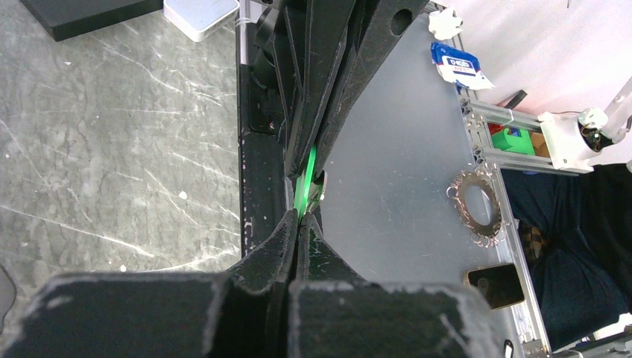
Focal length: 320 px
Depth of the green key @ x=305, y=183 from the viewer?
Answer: about 14.6 cm
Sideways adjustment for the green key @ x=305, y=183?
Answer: 0.2 cm to the right
